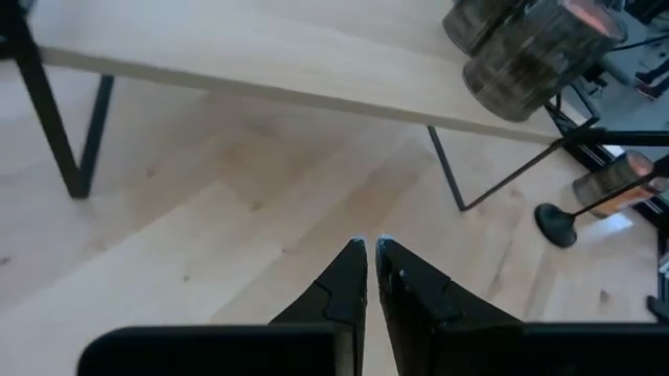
Question: The surface at [157, 220] from the surface at [359, 272], distance? Measure in cm. Reply in plain English.
Answer: Somewhere around 25.3cm.

Question: So how far away from us is the surface at [580, 236] in this picture? Measure in cm. Reply in plain English.
Answer: It's about 49.9cm away.

Question: I'd like the distance from the camera to the surface at [225, 38]. Measure in cm. Reply in plain English.
Answer: The depth is 21.2cm.

Question: Which is the closer of the two, the surface at [359, 272] or the surface at [157, 220]? Reply in plain English.
Answer: It looks like the surface at [359, 272] is nearer.

Question: From the camera's viewpoint, is the surface at [450, 204] closer in than the surface at [482, 39]?
Answer: No.

